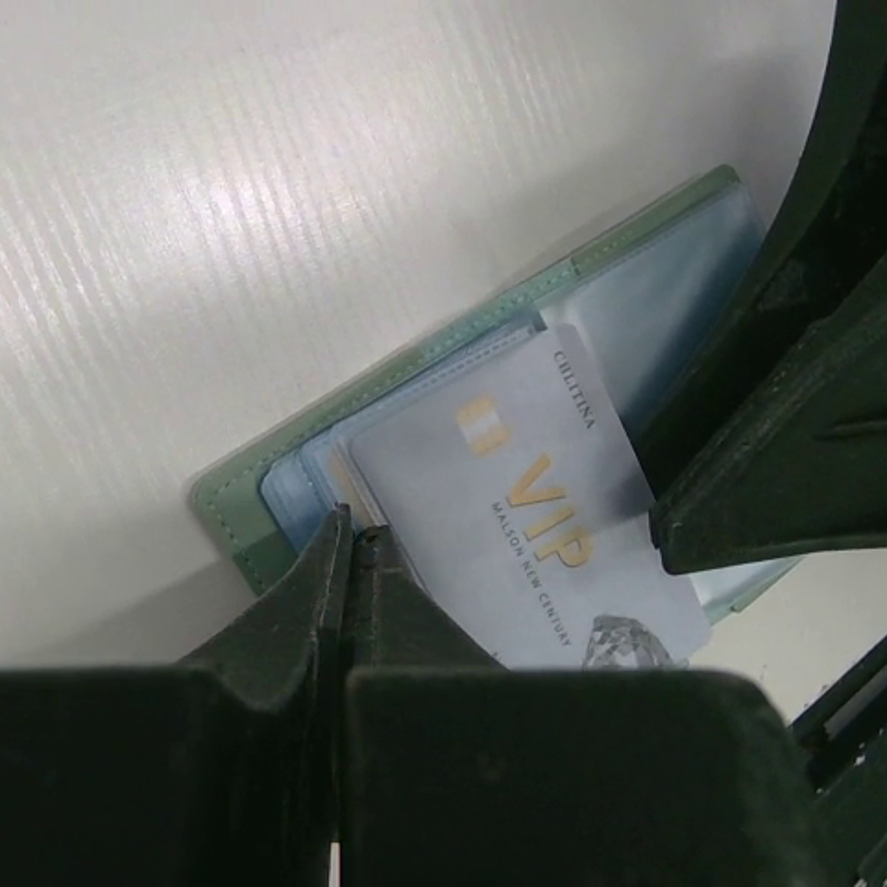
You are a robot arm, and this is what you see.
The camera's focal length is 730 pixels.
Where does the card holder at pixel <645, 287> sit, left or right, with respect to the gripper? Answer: Right.
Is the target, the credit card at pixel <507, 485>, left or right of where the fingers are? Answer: Right.
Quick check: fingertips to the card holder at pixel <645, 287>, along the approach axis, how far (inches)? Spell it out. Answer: Two inches.
